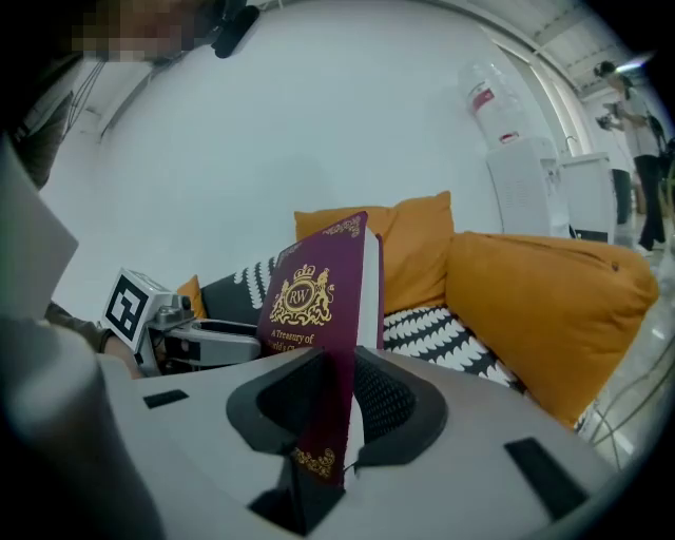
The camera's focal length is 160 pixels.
depth to the spot at (292, 304) (inches): 5.7
estimated 3D distance, the spot at (344, 147) to the spot at (292, 304) (inches): 22.9
direct distance the spot at (204, 187)–the spot at (262, 197) (inches): 11.8
camera-to-spot at (262, 197) distance (inches): 21.8
distance from the spot at (353, 301) to the spot at (388, 401) (inches): 2.7
deeper of the spot at (353, 301) and the spot at (294, 322): spot at (294, 322)
shallower of the spot at (344, 147) and the spot at (388, 401): spot at (388, 401)
